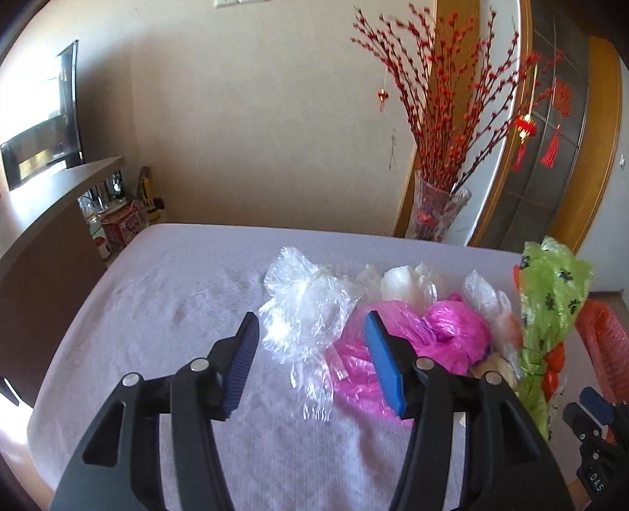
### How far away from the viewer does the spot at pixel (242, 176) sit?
~82.2 cm

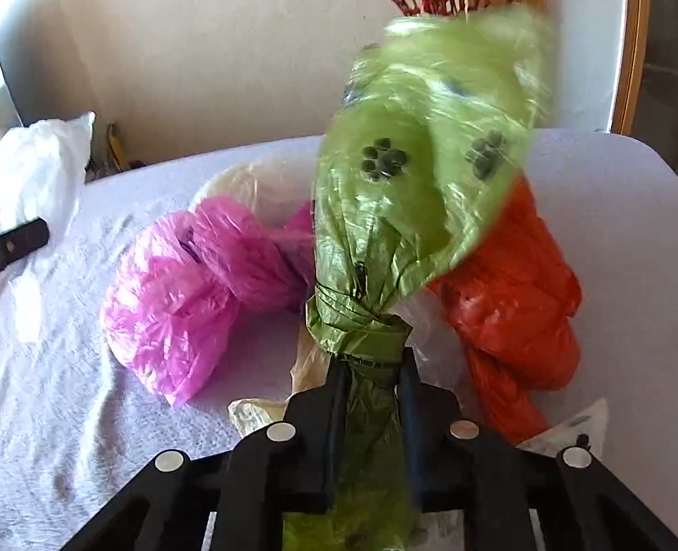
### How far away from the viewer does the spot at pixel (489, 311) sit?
~10.3 cm

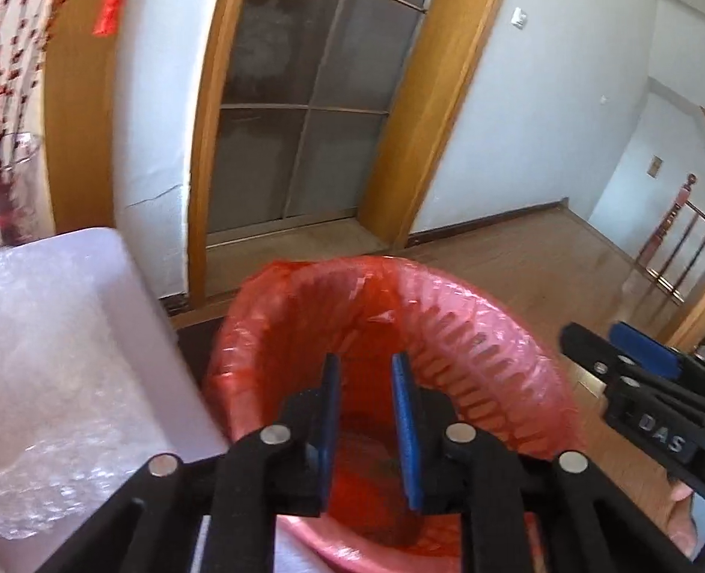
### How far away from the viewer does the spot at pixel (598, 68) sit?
~195.3 cm

